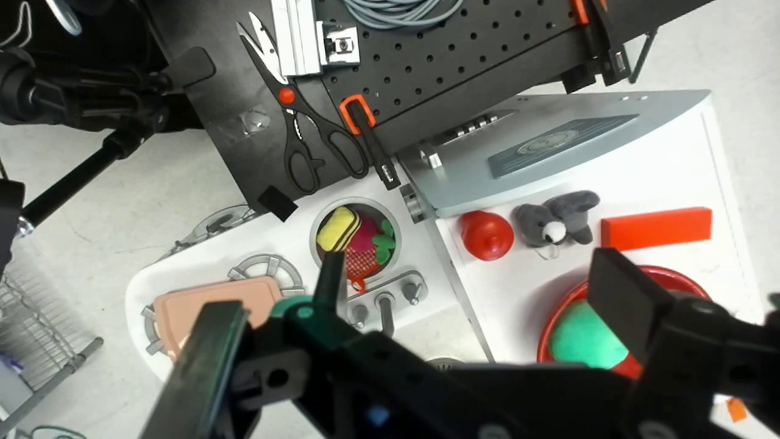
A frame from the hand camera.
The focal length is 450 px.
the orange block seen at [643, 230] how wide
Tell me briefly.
3.1 centimetres, roughly.

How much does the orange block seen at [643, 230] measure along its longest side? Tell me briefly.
My estimate is 9.6 centimetres.

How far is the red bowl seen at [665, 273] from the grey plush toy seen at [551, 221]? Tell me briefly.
About 10.1 centimetres, straight-line.

